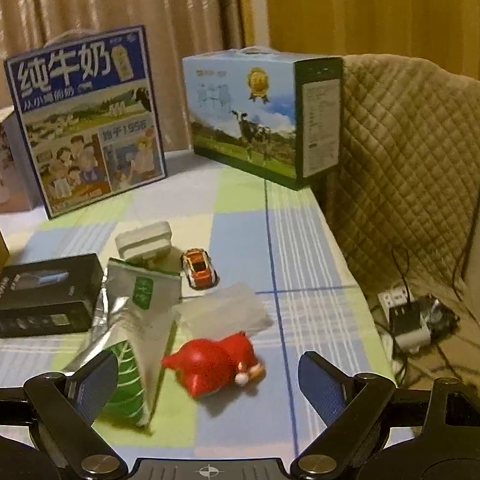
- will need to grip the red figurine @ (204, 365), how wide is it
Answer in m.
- 0.040m.
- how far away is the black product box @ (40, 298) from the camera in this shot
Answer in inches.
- 13.8in.
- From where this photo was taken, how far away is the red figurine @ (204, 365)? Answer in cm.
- 27.4cm.
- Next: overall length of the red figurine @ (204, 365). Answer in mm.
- 64mm.
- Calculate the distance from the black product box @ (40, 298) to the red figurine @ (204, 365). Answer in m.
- 0.192m.
